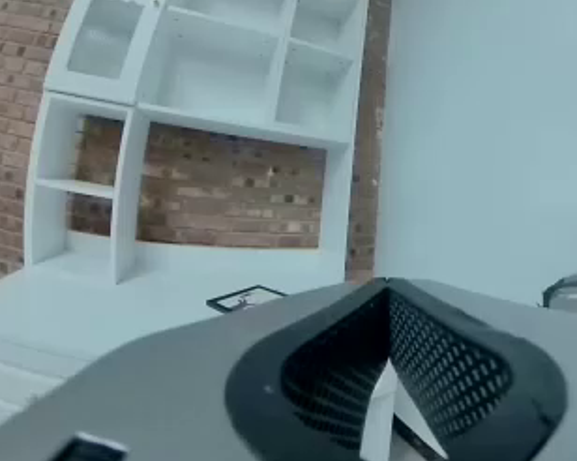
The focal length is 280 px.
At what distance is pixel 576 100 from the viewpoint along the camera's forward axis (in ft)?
1.38

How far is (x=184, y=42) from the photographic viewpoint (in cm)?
96.4

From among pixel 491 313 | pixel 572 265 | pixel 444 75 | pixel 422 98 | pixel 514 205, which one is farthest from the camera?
pixel 422 98

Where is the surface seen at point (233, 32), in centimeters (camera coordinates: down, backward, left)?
(-64.5, -84.7, 23.4)

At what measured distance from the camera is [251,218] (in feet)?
4.11

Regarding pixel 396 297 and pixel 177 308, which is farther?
pixel 177 308

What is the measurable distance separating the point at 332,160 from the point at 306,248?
0.43m

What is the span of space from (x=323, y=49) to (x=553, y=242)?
3.194ft

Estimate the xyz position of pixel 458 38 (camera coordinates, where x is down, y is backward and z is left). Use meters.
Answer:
(-0.725, -0.779, -0.625)

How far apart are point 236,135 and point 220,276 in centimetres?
54.4

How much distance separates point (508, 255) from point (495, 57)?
0.67 m

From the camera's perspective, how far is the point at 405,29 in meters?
1.08

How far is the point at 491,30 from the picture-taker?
62.8 cm

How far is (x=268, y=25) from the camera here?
3.332ft

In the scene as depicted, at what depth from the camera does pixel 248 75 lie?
105.5 centimetres

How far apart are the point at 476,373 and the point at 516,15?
106.7 cm

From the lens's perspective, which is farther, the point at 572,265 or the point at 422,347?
the point at 572,265

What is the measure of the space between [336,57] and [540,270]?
990mm

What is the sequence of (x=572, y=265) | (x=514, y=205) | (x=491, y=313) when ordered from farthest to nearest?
(x=514, y=205) → (x=572, y=265) → (x=491, y=313)

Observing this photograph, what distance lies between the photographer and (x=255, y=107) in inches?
42.76

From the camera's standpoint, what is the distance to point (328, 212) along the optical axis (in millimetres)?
1149

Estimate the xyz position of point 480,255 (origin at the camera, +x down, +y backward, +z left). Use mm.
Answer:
(119, -804, -600)

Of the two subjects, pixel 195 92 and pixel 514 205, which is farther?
pixel 195 92
